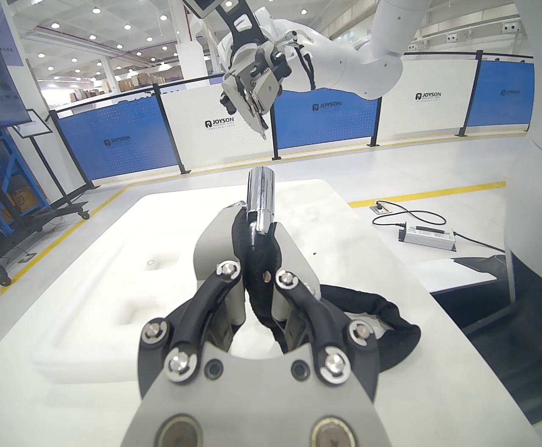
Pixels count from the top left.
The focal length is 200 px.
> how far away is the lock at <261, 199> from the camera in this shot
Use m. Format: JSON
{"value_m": 0.128}
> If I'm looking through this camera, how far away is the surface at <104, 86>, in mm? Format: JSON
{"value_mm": 3830}
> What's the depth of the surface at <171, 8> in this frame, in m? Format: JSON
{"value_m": 3.384}
